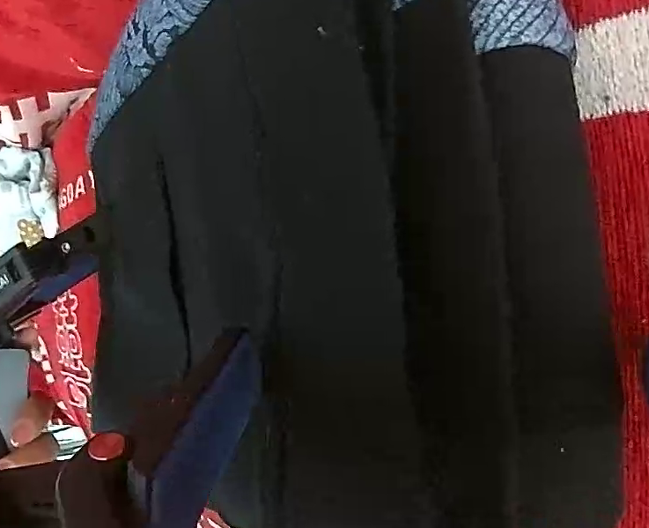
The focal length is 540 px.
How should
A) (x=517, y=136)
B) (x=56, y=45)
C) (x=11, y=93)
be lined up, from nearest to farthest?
(x=517, y=136) < (x=56, y=45) < (x=11, y=93)

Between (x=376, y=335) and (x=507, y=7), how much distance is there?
0.216 ft

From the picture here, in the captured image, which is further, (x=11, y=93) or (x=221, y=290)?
(x=11, y=93)

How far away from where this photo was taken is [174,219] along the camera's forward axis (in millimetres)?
169

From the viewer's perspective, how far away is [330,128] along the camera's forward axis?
94 millimetres

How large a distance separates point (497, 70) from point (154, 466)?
0.297ft

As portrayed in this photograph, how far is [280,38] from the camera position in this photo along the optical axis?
0.100 metres

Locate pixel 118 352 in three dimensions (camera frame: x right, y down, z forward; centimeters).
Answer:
(-8.9, 3.9, 21.7)

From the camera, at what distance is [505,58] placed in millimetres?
91

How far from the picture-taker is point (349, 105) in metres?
0.090

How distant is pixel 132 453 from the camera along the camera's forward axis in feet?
0.267

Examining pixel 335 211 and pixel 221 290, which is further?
pixel 221 290

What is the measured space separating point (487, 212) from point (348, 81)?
3.3 centimetres

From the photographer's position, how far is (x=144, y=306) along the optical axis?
0.195 meters

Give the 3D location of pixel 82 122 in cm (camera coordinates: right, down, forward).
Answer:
(-26.5, -13.7, 52.5)

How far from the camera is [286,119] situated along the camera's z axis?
0.333ft

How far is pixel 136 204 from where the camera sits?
0.640 feet

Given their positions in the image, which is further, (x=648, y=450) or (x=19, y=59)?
(x=19, y=59)

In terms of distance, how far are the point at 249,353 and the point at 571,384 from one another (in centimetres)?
6.6

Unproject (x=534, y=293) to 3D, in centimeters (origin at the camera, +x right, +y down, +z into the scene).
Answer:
(3.9, 0.6, 9.7)

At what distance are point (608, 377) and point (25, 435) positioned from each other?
0.785ft

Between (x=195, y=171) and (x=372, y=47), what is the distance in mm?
72

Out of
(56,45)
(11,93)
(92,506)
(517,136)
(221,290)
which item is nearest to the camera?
(92,506)
